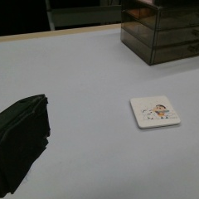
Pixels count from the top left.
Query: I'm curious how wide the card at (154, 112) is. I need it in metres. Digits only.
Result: 0.058
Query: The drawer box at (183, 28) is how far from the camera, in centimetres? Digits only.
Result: 33.6
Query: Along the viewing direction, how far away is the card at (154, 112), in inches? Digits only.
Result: 9.6
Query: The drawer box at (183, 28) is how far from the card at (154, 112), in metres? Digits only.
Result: 0.189
